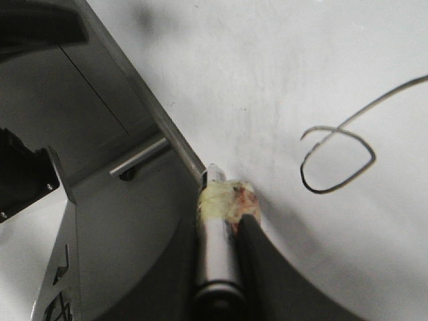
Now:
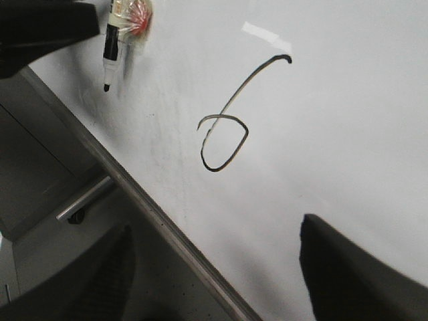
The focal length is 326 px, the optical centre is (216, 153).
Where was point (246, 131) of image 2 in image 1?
[372, 157]
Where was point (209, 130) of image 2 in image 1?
[318, 143]
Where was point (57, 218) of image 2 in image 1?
[110, 173]
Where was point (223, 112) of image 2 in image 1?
[341, 126]
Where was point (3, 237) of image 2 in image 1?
[68, 200]
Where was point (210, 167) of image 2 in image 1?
[311, 187]
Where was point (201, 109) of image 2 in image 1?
[311, 116]
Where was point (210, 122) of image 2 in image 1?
[321, 135]
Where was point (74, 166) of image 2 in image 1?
[130, 126]
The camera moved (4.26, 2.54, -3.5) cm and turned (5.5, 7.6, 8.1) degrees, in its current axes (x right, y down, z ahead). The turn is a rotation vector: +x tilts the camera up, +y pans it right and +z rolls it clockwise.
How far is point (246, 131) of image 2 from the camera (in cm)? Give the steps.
Match in image 1: (372, 157)
Lens distortion: small
Corrected for the turn = (372, 157) rotated by (-5.5, -7.6, -8.1) degrees = (323, 169)
Shift in x = 323 − 246 = 77 px
Pixels from centre = 323 − 216 = 107 px
Depth = (focal length × move right − pixels from centre × move ahead) ÷ shift = (326 × 4.26 − 107 × (-3.5)) ÷ 77 = (1388.76 − (-374.5)) ÷ 77 = 1763.26 ÷ 77 = 22.9 cm
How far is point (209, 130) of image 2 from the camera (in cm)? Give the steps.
Match in image 1: (318, 143)
Lens distortion: small
Corrected for the turn = (318, 143) rotated by (-5.5, -7.6, -8.1) degrees = (272, 163)
Shift in x = 272 − 209 = 63 px
Pixels from centre = 272 − 216 = 56 px
Depth = (focal length × move right − pixels from centre × move ahead) ÷ shift = (326 × 4.26 − 56 × (-3.5)) ÷ 63 = (1388.76 − (-196)) ÷ 63 = 1584.76 ÷ 63 = 25.2 cm
